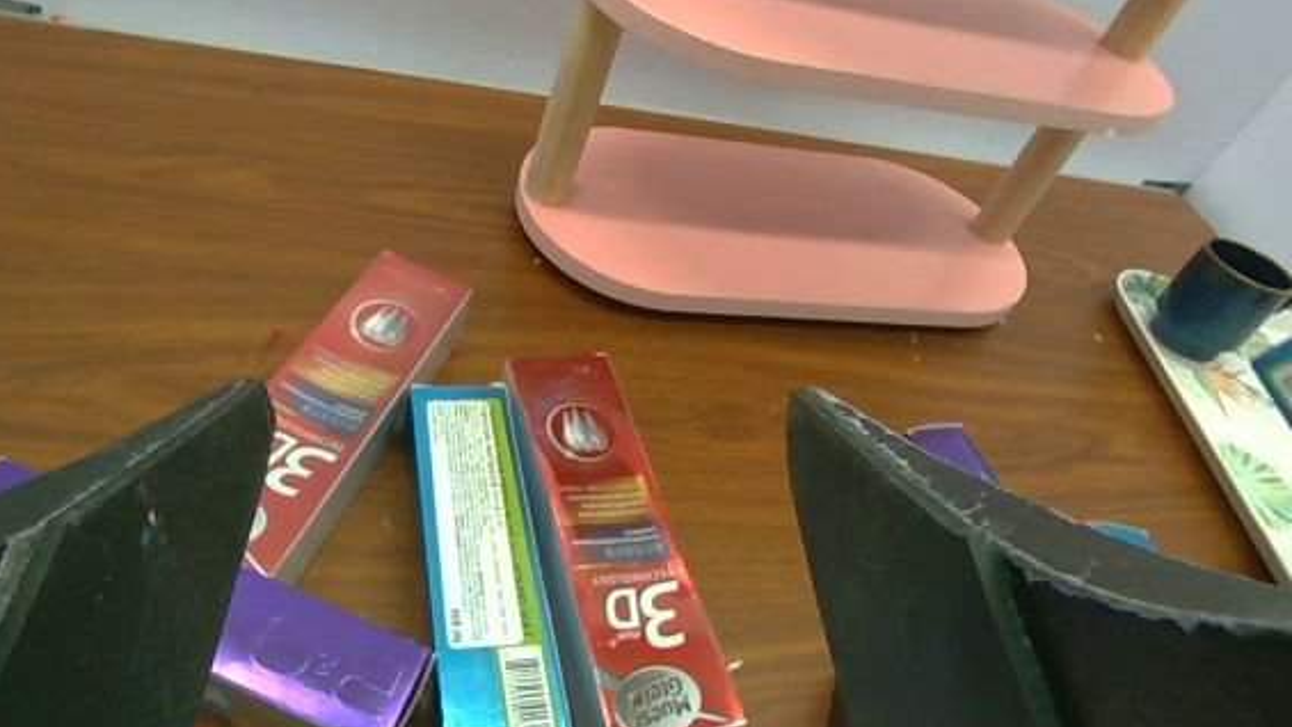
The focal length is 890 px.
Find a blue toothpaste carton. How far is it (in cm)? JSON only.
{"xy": [501, 691], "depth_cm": 33.4}
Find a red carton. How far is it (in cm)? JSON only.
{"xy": [655, 698], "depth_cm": 34.6}
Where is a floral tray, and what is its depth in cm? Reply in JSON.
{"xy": [1238, 428], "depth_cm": 62.9}
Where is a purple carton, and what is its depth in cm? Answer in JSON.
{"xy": [314, 684], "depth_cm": 30.9}
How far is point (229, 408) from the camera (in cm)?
13.1
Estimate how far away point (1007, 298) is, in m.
0.640
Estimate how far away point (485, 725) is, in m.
0.323
